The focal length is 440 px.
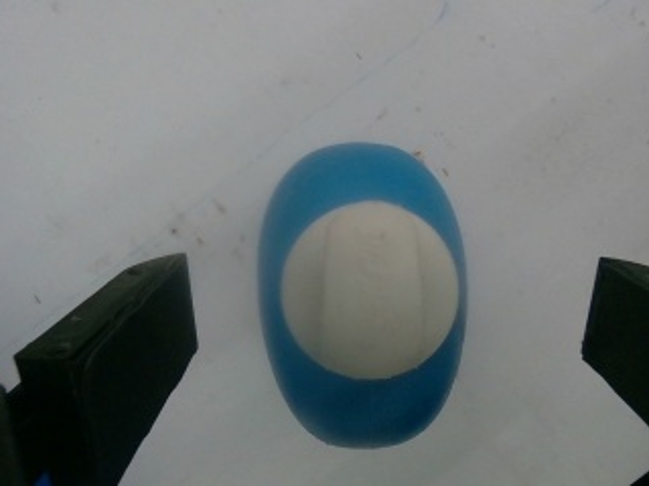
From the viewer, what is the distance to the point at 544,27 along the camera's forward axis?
0.863 ft

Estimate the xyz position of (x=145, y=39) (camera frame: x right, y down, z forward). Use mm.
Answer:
(-109, -125, 270)

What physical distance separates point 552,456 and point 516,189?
0.546 ft

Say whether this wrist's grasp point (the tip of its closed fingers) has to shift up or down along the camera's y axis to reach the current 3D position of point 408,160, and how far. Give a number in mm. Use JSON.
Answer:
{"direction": "up", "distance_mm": 54}

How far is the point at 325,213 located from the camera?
0.080 meters

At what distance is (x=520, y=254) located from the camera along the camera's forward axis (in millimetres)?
264

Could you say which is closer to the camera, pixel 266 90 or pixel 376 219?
pixel 376 219

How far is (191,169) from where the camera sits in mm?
270

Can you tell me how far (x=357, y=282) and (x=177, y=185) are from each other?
0.224 m

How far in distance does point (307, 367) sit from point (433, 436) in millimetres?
207

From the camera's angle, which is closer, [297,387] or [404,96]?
[297,387]

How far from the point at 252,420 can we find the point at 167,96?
0.205m

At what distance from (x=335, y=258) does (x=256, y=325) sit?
20.7 cm

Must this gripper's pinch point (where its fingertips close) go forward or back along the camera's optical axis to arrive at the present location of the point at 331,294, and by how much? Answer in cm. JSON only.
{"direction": "back", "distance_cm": 3.9}

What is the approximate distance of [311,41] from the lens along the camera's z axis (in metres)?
0.267

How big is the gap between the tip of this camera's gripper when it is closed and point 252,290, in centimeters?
16.9

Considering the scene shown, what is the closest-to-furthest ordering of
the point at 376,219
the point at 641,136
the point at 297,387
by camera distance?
the point at 376,219 → the point at 297,387 → the point at 641,136

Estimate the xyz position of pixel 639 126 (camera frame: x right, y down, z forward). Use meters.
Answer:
(0.195, -0.072, 0.261)

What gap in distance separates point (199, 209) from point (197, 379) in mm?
104

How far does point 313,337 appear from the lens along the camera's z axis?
7.8 centimetres

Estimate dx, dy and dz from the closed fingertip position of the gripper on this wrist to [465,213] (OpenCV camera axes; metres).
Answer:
(0.071, -0.025, 0.153)

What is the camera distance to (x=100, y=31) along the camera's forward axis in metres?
0.271

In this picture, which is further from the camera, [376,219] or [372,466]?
[372,466]

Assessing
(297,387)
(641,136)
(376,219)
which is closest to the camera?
(376,219)

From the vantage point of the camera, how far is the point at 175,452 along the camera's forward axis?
0.270 metres

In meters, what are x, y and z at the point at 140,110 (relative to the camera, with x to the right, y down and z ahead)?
(-0.111, -0.081, 0.271)

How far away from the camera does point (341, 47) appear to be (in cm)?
26.7
